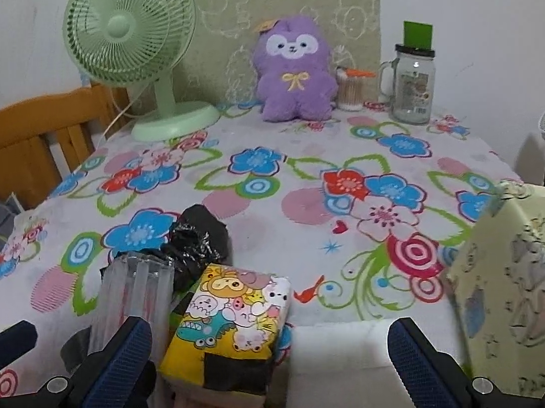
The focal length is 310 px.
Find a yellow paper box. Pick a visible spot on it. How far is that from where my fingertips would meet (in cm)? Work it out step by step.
Where the fingertips would meet: at (271, 320), depth: about 12.9 cm
Yellow paper box: at (220, 354), depth: about 14.1 cm
Forward = object depth - fingertip depth = 14.1 - 12.9 = 1.2 cm
Right of the fingertips: about -2.5 cm
Down from the fingertips: about 2.1 cm
Distance = sqrt(forward^2 + right^2 + down^2) = sqrt(1.2^2 + (-2.5)^2 + 2.1^2) = 3.5 cm
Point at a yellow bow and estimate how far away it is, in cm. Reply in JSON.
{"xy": [292, 77], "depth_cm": 47.0}
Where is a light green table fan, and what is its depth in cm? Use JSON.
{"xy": [131, 17], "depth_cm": 32.0}
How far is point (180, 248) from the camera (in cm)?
23.4
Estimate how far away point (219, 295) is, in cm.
16.5
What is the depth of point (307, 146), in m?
0.423
